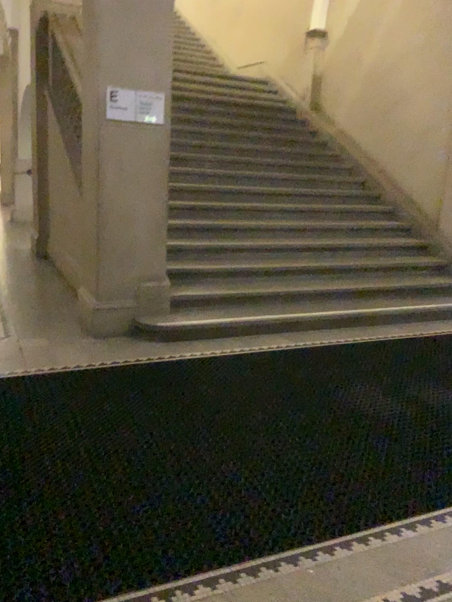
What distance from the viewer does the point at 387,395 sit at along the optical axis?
360 centimetres

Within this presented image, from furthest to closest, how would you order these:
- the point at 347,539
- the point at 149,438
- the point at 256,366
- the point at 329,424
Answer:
the point at 256,366 > the point at 329,424 > the point at 149,438 > the point at 347,539

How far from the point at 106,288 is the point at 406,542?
291cm

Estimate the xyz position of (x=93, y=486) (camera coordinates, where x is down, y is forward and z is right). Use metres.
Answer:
(0.79, 2.44, -0.57)

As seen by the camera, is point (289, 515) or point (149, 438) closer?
point (289, 515)

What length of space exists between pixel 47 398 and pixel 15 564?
140 cm

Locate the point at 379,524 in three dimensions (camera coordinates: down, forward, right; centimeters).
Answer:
(90, 231, 62)

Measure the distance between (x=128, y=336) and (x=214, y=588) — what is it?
2719 millimetres

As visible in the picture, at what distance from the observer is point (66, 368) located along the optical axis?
3755 mm

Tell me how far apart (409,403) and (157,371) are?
1627 mm

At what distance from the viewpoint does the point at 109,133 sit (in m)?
4.15

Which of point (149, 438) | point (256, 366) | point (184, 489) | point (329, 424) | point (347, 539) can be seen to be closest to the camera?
point (347, 539)

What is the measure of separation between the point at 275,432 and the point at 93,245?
7.16 feet

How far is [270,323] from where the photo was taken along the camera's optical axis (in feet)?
15.9

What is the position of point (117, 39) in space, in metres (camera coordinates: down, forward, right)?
(-1.83, 3.93, -0.76)

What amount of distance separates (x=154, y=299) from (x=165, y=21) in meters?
2.14

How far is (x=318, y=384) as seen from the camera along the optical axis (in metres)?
3.72

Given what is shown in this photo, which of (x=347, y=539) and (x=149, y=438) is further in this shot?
(x=149, y=438)

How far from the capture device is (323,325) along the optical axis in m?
4.91

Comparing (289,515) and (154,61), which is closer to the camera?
(289,515)

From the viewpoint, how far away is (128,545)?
82.6 inches

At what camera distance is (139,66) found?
3.99 m

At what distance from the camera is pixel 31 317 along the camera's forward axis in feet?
15.5
